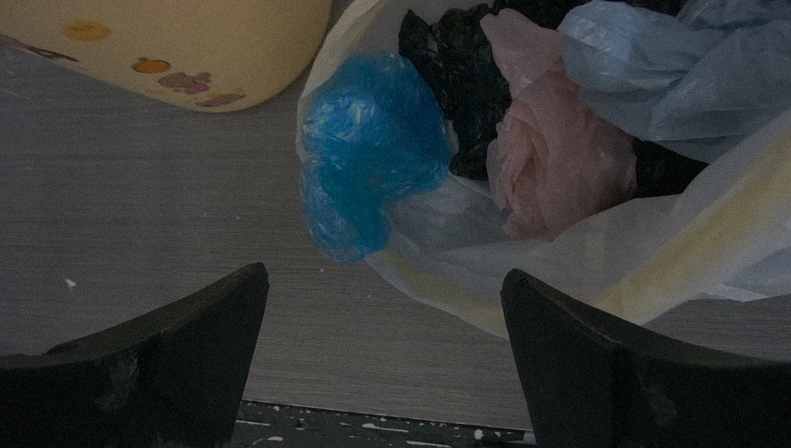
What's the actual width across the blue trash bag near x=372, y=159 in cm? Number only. 11.9
